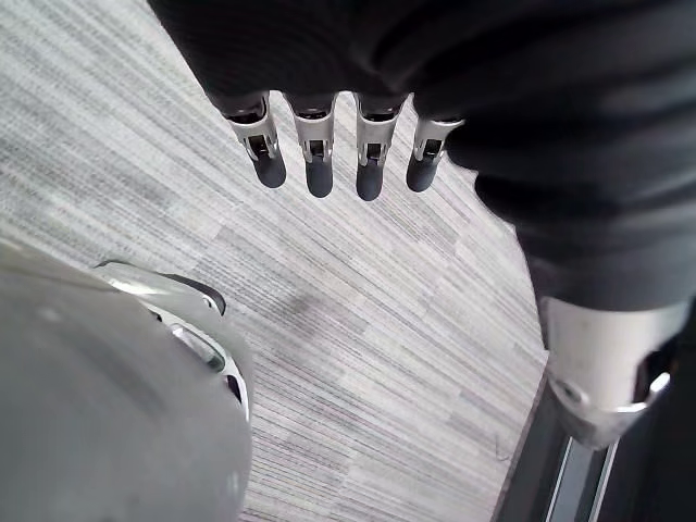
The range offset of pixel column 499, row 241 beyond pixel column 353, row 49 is 875 mm.
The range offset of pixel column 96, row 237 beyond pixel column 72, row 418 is 408 mm.
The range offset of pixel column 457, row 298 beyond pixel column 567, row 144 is 807 mm.
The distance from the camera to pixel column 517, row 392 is 950 mm.
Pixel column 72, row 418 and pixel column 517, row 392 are 1047 mm apart.
